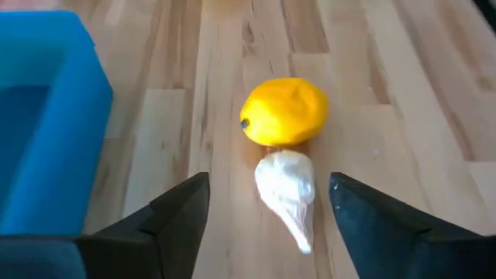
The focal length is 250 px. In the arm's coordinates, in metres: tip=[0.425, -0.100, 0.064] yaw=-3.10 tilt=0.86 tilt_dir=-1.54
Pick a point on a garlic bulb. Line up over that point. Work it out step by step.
Garlic bulb: pixel (287, 190)
Spot straight below the gripper: (263, 221)
Offset right in the image ≈ 0.015 m
Offset up in the image ≈ 0.015 m
Image right, in the arm's axes = (cos(yaw), sin(yaw)) = (cos(-3.10), sin(-3.10)) = (-0.999, -0.042)
Image up, in the arm's axes = (-sin(yaw), cos(yaw)) = (0.042, -0.999)
Move = offset right × image right + offset up × image up = 0.015 × (-0.999, -0.042) + 0.015 × (0.042, -0.999) = (-0.014, -0.016) m
Goal = tip + move = (0.425, -0.100) + (-0.014, -0.016) = (0.411, -0.116) m
Distance to move = √((-0.014)² + (-0.016)²) = 0.021 m
Lined up before moving (within 0.02 m)? 0.021 ≥ 0.02, so no
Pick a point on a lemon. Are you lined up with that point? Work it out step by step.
Lemon: pixel (283, 111)
Spot straight below the gripper: (263, 221)
Offset right in the image ≈ 0.011 m
Offset up in the image ≈ 0.059 m
Image right, in the arm's axes = (cos(yaw), sin(yaw)) = (cos(-3.10), sin(-3.10)) = (-0.999, -0.042)
Image up, in the arm's axes = (-sin(yaw), cos(yaw)) = (0.042, -0.999)
Move = offset right × image right + offset up × image up = 0.011 × (-0.999, -0.042) + 0.059 × (0.042, -0.999) = (-0.009, -0.059) m
Goal = tip + move = (0.425, -0.100) + (-0.009, -0.059) = (0.416, -0.159) m
Distance to move = √((-0.009)² + (-0.059)²) = 0.060 m
Lined up (within 0.02 m)? 0.060 ≥ 0.02, so no
